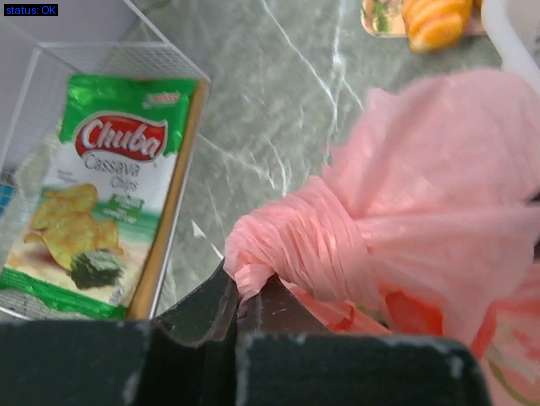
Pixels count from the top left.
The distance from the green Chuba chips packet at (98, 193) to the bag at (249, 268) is sixteen inches.
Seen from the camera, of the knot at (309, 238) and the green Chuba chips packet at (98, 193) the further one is the green Chuba chips packet.
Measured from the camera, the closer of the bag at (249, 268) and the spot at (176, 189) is the bag at (249, 268).
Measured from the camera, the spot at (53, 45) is nineteen inches away.
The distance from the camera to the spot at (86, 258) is seventeen inches.
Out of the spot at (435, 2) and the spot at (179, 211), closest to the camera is the spot at (435, 2).
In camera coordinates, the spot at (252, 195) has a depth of sixteen inches.
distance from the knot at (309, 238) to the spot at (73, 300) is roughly fifteen inches
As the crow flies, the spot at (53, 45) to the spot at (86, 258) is eleven inches.
